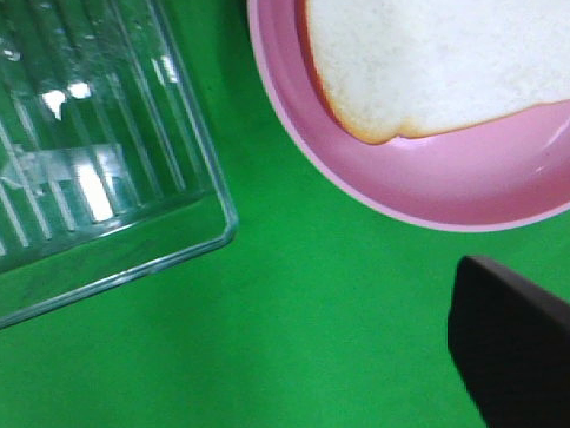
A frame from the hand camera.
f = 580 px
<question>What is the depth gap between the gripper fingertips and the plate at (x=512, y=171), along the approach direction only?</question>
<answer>0.163 metres</answer>
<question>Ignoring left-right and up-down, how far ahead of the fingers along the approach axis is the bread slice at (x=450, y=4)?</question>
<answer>0.158 metres</answer>
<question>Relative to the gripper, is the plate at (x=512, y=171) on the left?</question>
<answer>No</answer>
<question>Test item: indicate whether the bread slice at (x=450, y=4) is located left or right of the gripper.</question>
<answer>Right</answer>
